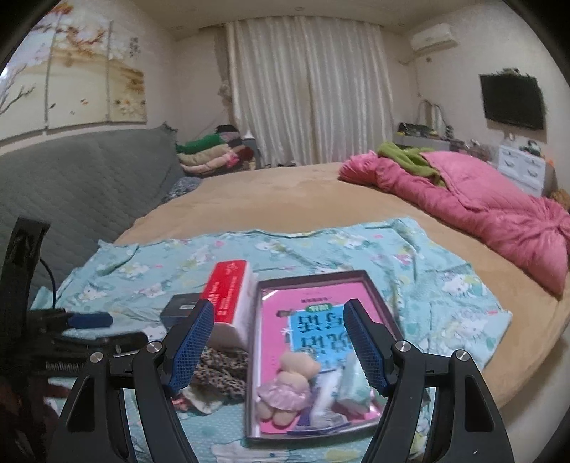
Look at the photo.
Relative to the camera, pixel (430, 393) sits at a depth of 0.18 m.
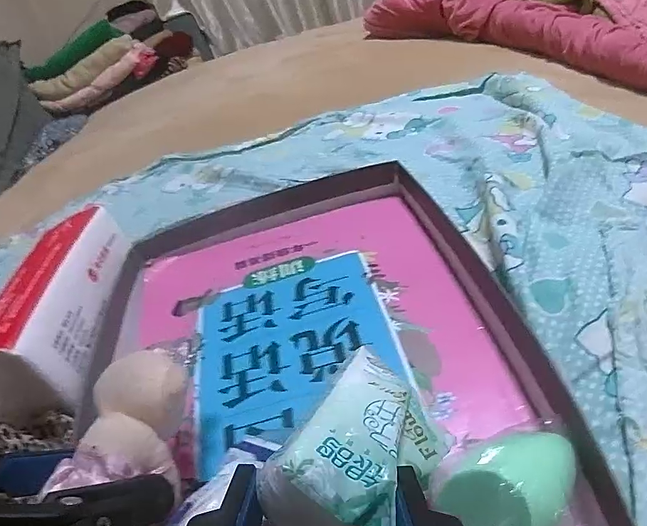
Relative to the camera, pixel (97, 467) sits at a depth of 0.13 m.
